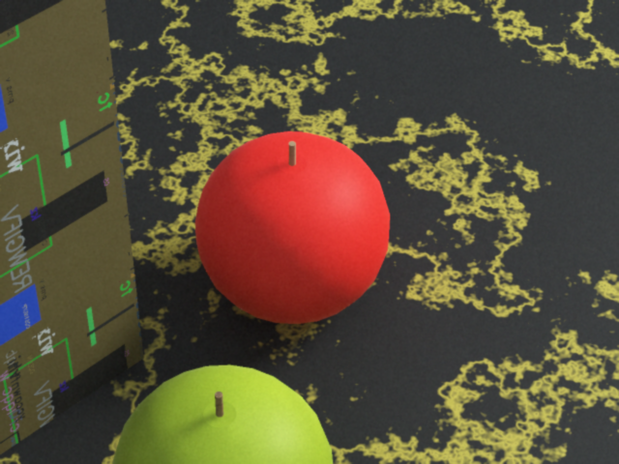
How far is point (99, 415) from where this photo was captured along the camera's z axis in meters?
0.62

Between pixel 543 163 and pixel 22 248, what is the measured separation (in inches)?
9.89

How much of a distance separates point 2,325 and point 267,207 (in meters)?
0.10

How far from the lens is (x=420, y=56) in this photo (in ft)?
2.50

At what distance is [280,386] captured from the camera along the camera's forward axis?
0.56m

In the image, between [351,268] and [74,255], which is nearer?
[74,255]

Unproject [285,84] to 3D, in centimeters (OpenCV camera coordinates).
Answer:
(-1.0, -6.5, 74.8)

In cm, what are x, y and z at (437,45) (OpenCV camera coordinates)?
(5.7, -8.3, 76.6)

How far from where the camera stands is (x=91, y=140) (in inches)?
21.60

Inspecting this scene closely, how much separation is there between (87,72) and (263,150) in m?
0.11

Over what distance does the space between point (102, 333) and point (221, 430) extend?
0.09 m

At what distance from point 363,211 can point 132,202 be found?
0.12 m

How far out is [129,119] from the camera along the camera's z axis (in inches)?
28.83

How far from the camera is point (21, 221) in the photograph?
1.795 feet

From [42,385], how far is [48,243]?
0.220ft

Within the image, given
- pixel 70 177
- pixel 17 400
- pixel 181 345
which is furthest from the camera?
pixel 181 345

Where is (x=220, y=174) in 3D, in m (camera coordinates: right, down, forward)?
(-0.033, -0.021, 0.629)

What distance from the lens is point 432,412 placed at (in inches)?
24.66

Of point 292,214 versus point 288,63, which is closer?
point 292,214

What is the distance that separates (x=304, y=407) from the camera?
559mm

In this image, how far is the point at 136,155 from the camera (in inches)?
28.25

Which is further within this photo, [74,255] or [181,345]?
[181,345]

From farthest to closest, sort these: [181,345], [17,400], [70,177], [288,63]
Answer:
[288,63]
[181,345]
[17,400]
[70,177]
